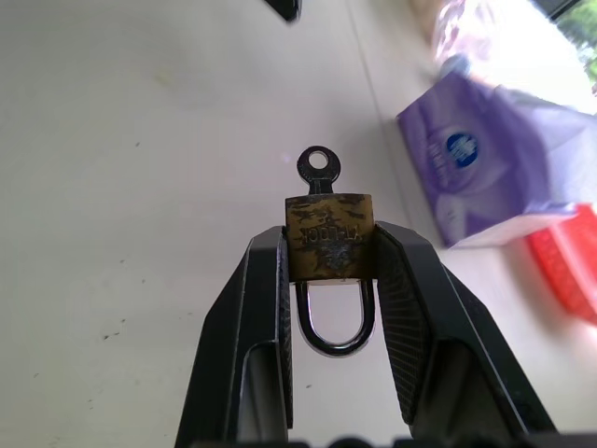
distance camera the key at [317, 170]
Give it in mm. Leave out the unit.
109
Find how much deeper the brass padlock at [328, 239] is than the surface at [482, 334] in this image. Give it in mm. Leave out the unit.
33
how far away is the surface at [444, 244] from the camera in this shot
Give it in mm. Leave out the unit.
260
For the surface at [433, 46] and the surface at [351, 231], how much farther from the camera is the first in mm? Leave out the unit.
268
